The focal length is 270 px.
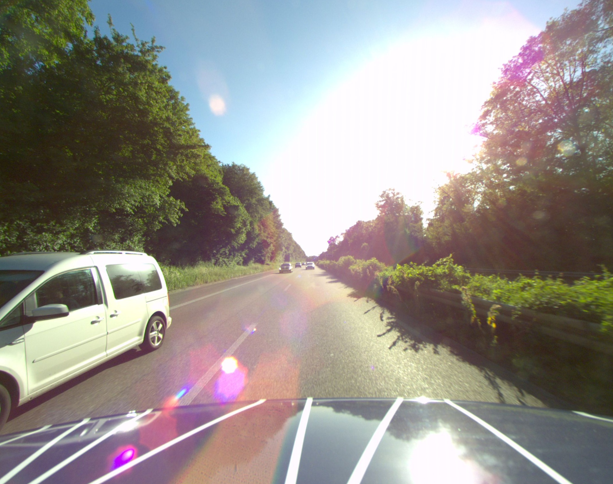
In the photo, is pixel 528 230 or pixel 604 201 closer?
pixel 604 201

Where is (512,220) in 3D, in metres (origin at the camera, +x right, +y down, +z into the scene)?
(17.94, -1.78, 23.17)

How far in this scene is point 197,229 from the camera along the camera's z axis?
28153 mm

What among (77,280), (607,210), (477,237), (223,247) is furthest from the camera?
(223,247)

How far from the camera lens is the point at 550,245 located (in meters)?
21.5

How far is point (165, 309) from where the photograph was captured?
5.31 metres

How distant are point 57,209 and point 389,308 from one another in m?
17.9

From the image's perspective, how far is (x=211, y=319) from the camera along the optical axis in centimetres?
806

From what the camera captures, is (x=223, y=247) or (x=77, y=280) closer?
(x=77, y=280)

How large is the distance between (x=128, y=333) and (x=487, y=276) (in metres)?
29.2

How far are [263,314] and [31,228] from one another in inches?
471

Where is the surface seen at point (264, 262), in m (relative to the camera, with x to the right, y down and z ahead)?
(-9.74, 4.88, 62.77)

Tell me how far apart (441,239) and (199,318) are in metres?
43.1

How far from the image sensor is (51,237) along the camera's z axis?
12540 millimetres

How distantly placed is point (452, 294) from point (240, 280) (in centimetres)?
2121

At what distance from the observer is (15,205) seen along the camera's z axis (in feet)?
37.1

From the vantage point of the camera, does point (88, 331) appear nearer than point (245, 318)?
Yes

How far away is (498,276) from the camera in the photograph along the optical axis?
78.2 ft

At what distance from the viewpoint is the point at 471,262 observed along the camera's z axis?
30895mm

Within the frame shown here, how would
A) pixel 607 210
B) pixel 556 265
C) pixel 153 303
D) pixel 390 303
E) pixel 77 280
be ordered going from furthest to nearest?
pixel 556 265
pixel 607 210
pixel 390 303
pixel 153 303
pixel 77 280

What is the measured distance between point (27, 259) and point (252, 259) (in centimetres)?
4243

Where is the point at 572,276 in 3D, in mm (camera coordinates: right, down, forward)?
(17741, 2289, 17354)

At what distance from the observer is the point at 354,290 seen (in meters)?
14.1
